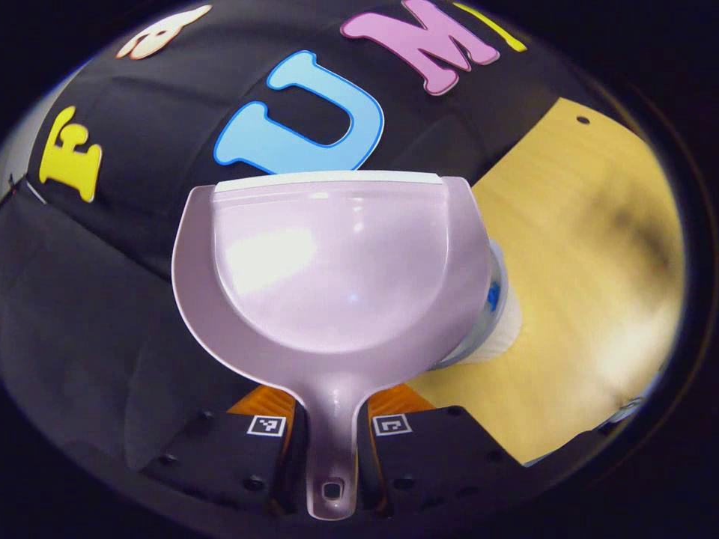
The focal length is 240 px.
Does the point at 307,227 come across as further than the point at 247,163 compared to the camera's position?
No

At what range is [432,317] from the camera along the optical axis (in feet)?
0.466

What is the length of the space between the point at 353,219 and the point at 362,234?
1.2 centimetres

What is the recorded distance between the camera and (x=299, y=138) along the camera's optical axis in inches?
18.75

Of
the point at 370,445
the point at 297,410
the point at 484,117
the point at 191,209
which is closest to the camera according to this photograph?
the point at 370,445

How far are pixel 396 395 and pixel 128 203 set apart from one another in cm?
81.0

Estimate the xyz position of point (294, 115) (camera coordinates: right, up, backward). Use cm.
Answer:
(-13.2, 40.3, -42.8)

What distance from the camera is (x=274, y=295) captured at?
14.3cm

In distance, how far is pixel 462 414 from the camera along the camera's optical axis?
7.1 cm

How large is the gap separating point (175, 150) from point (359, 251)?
1.944 feet

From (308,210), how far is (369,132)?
1.580 ft

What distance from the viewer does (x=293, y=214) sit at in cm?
14.7

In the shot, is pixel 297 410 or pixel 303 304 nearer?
pixel 297 410

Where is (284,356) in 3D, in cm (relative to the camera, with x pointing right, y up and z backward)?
(-4.3, -5.8, -12.6)

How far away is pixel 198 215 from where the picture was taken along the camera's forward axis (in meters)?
0.129

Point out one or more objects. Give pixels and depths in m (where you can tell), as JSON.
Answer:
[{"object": "worktop", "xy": [582, 269]}, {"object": "garbage bin", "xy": [499, 314]}, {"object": "dustpan", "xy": [331, 276], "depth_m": 0.149}]

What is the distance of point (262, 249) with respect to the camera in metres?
0.144

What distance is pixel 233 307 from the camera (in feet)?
0.449
